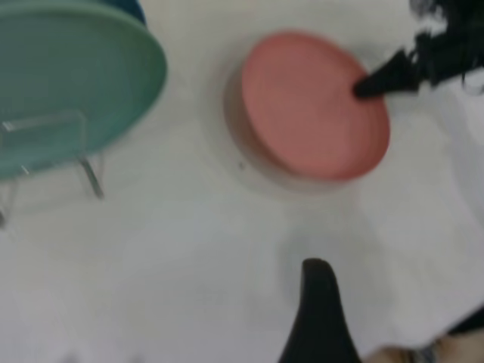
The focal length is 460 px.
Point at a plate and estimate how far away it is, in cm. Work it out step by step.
Pixel: (310, 106)
Endpoints: (266, 37), (359, 175)
Size in the image = √((359 − 266)² + (175 − 37)²) = 166 px
Physical size ≈ 18.8 cm
Depth = focal length × physical size / size in the image = 460 × 18.8 / 166 = 52.1 cm
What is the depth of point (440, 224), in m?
0.601
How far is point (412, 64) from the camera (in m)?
0.510
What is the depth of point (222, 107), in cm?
52.5
